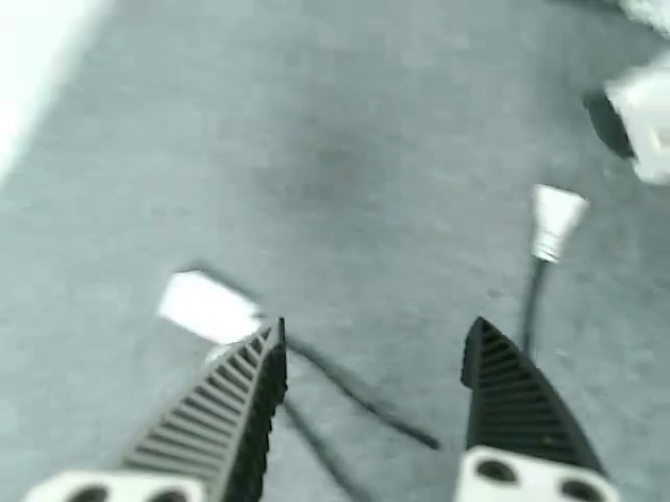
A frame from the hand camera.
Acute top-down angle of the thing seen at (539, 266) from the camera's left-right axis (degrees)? 77 deg.
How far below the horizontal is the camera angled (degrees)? 76 deg.
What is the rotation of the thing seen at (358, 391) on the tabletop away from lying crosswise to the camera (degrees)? 34 deg.
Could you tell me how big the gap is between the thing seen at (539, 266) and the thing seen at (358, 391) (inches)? 3 inches.
